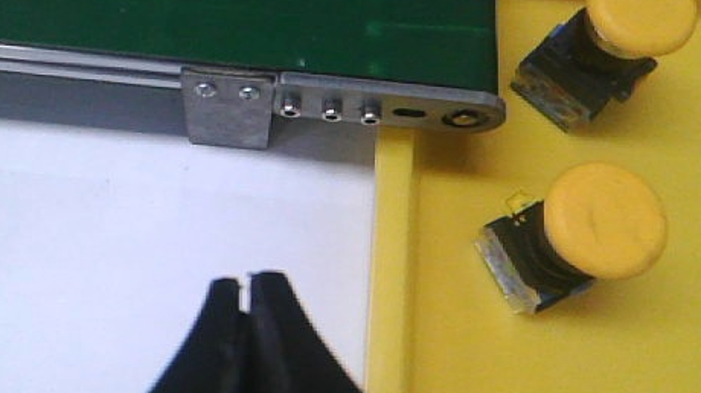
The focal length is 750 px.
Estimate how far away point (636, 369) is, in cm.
29.3
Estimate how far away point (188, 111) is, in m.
0.291
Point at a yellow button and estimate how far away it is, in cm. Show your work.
Position in the image: (605, 223)
Edges: (567, 260), (643, 183)
Apparent span = sqrt((643 - 567)^2 + (260 - 183)^2) = 108 px
Actual span ≈ 3.6 cm
Depth = focal length * actual span / apparent span = 750 * 3.6 / 108 = 25.0 cm
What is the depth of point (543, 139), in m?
0.327
